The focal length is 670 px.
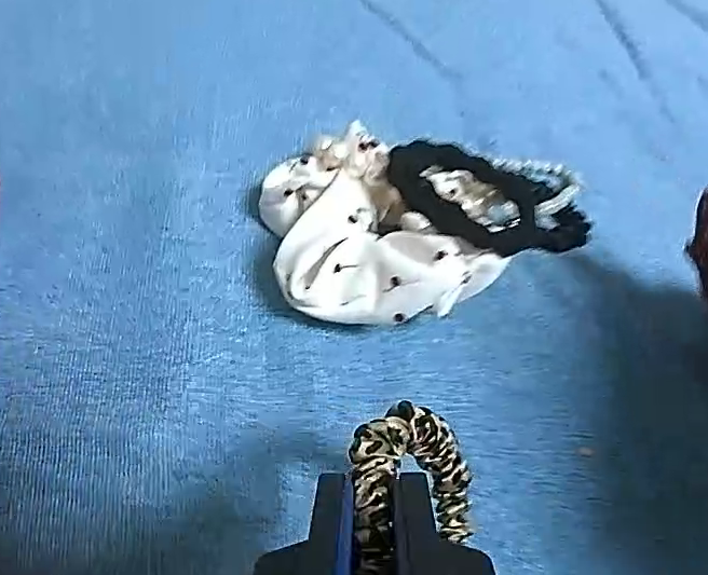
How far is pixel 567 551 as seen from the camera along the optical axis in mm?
186

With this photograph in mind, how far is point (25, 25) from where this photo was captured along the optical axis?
284mm

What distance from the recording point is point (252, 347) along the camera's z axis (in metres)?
0.208

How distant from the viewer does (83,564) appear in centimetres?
15.5

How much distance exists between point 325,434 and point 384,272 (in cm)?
5.3

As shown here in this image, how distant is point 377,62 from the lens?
12.63 inches

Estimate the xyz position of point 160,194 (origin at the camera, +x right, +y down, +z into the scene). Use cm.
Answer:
(-7.2, -3.5, 23.9)

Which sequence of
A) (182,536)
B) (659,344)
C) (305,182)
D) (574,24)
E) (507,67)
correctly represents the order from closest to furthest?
1. (182,536)
2. (305,182)
3. (659,344)
4. (507,67)
5. (574,24)

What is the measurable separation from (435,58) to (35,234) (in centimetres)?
22.0

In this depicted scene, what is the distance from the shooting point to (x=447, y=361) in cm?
22.2

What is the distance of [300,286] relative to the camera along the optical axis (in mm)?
205

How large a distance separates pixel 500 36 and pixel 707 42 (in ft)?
0.697

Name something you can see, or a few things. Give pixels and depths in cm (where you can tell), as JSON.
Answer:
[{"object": "black hair tie", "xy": [465, 205]}, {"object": "white scrunchie", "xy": [368, 259], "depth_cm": 20.7}, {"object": "leopard-print scrunchie", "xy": [427, 453]}]

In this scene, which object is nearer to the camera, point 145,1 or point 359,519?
point 359,519

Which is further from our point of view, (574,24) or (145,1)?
(574,24)

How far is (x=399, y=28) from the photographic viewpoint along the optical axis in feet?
1.132

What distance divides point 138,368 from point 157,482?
38 mm

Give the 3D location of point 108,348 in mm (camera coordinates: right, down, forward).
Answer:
(-77, 19, 196)
